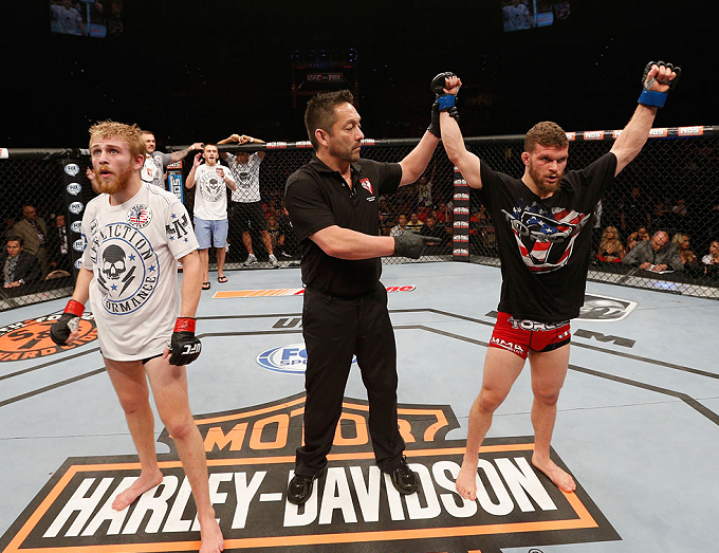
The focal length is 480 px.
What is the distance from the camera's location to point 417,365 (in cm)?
343

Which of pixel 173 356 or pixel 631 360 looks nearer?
pixel 173 356

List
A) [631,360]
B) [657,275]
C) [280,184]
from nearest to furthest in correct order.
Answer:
[631,360] → [657,275] → [280,184]

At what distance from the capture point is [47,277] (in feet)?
19.2

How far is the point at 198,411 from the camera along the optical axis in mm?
2858

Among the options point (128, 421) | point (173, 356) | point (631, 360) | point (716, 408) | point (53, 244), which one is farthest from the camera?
point (53, 244)

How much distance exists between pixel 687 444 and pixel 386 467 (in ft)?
5.11

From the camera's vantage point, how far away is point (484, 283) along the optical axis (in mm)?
5690

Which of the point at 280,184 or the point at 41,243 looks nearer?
the point at 41,243

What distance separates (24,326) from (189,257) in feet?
12.1

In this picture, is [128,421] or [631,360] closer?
[128,421]

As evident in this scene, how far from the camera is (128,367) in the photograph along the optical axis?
6.25 feet

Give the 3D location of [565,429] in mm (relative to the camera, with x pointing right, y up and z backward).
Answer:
(1107, -825, -2582)

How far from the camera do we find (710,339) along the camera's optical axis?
380 centimetres

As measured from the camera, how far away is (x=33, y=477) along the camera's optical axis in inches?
88.2

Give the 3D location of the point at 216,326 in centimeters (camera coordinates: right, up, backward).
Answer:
(-132, -46, -440)

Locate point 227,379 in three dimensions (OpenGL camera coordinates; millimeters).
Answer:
(-907, -706, -3294)

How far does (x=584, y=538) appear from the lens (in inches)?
72.1

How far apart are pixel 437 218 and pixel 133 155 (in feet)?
24.8

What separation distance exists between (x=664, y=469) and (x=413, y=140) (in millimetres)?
4897

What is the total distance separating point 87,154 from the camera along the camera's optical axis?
5.68 m

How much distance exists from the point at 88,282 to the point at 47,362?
86.4 inches

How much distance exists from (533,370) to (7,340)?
4.28m
